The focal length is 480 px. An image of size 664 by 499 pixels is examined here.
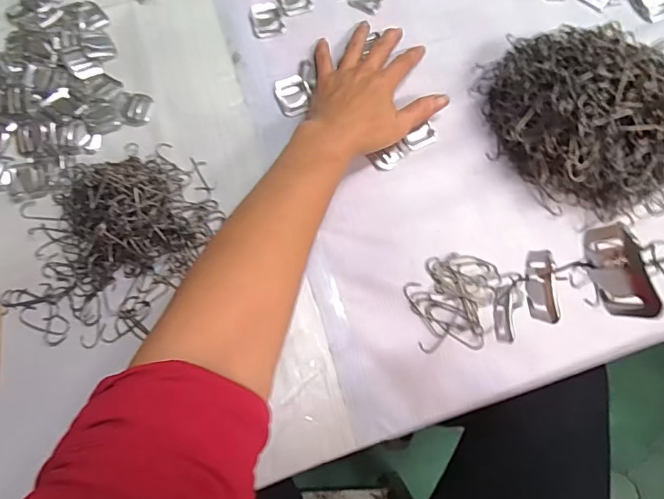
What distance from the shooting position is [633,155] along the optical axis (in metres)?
0.374

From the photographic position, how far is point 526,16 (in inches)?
18.94

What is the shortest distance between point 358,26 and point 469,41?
0.113 meters

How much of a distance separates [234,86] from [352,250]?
195mm

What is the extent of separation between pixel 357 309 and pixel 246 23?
301 millimetres

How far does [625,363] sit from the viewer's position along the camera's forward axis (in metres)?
1.145

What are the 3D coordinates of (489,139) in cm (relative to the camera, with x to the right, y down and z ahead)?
(14.5, -10.2, 43.5)

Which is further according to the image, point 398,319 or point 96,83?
point 96,83

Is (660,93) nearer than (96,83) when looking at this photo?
Yes

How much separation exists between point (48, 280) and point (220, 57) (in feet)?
0.823

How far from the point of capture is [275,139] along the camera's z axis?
42.5 cm

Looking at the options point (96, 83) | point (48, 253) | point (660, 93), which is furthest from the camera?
point (96, 83)

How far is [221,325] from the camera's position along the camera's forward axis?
0.788ft

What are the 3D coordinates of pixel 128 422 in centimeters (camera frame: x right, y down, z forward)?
(-7.9, 6.6, 18.7)

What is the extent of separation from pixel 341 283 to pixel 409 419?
0.115 m

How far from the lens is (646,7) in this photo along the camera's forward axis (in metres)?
0.483

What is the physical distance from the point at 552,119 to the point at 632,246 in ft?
0.809

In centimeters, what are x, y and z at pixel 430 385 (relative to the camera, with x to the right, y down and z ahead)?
(7.6, 10.4, 37.7)

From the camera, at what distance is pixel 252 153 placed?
0.423 m

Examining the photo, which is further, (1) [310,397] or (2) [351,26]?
(2) [351,26]

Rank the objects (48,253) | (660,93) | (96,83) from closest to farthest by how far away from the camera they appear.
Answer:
1. (660,93)
2. (48,253)
3. (96,83)

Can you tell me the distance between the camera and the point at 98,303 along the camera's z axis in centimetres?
38.0

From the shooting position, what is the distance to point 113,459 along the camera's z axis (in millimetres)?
173
